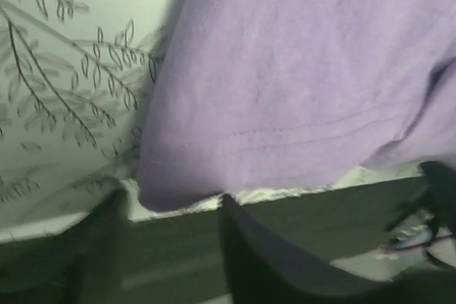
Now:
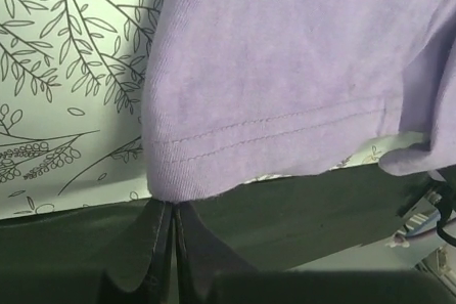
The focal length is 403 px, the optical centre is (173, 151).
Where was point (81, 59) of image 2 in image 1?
[33, 95]
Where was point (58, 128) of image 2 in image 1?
[12, 162]
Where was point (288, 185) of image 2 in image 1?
[270, 208]
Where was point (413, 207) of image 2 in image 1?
[401, 222]
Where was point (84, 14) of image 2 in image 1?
[34, 50]
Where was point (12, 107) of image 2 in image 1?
out of view
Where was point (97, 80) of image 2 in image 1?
[53, 115]
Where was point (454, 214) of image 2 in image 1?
[443, 232]
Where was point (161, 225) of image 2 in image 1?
on the gripper
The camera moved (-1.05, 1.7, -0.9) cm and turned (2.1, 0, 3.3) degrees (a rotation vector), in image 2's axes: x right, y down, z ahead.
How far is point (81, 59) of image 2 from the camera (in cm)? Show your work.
Match in image 1: (33, 95)
Lens distortion: small
Corrected for the turn = (33, 95) rotated by (-2.1, 0, -3.3) degrees = (31, 118)
Shift in y = 118 - 59 = 59 px
Pixels from centre = 118 - 151 = -33 px
Depth = (focal length · move down - pixels from centre · move ahead) / shift = (403 · 1.7 - (-33) · (-0.9)) / 59 = (685.1 - 29.7) / 59 = 655.4 / 59 = 11.1 cm
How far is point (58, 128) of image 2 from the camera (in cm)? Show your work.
Match in image 1: (12, 162)
Lens distortion: small
Corrected for the turn = (12, 162) rotated by (-2.1, 0, -3.3) degrees = (13, 186)
Shift in y = 186 - 128 = 58 px
Pixels from centre = 186 - 151 = 35 px
Depth = (focal length · move down - pixels from centre · move ahead) / shift = (403 · 1.7 - 35 · (-0.9)) / 58 = (685.1 - (-31.5)) / 58 = 716.6 / 58 = 12.4 cm
